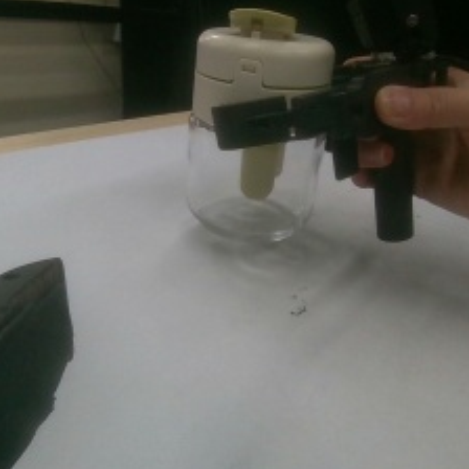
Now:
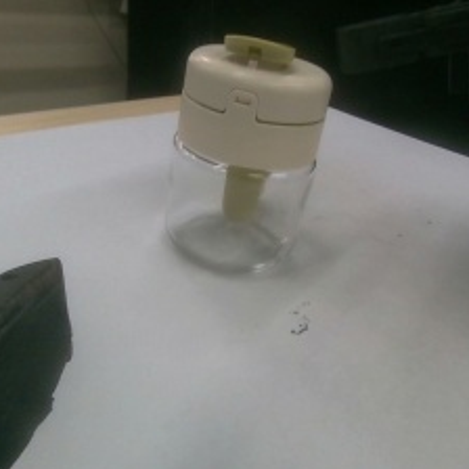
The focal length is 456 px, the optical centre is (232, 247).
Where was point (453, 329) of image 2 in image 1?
[446, 308]
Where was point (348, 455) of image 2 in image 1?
[351, 418]
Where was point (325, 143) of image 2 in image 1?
hidden
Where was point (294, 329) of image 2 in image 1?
[293, 311]
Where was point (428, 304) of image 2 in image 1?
[421, 287]
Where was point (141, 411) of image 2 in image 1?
[155, 385]
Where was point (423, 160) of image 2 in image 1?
hidden
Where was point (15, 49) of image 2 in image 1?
[13, 79]
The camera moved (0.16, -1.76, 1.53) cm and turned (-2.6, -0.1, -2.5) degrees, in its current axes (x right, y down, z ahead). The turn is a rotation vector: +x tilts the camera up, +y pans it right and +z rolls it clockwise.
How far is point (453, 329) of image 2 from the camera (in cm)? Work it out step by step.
Same point in image 1: (446, 308)
Lens distortion: small
With the camera's turn undone = (446, 308) rotated by (2.6, 0.1, 2.5) degrees = (443, 296)
Parallax in y = 296 − 329 = -33 px
Pixels from centre = 296 − 247 = 49 px
Depth = (focal length × move down − pixels from centre × move ahead) / parallax = (456 × (-1.76) − 49 × 1.53) / (-33) = (-802.56 − 74.97) / (-33) = -877.53 / (-33) = 26.6 cm
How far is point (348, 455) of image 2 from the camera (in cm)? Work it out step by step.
Same point in image 1: (351, 418)
Lens distortion: small
With the camera's turn undone = (351, 418) rotated by (2.6, 0.1, 2.5) degrees = (343, 400)
Parallax in y = 400 − 455 = -55 px
Pixels from centre = 400 − 247 = 153 px
Depth = (focal length × move down − pixels from centre × move ahead) / parallax = (456 × (-1.76) − 153 × 1.53) / (-55) = (-802.56 − 234.09) / (-55) = -1036.65 / (-55) = 18.8 cm
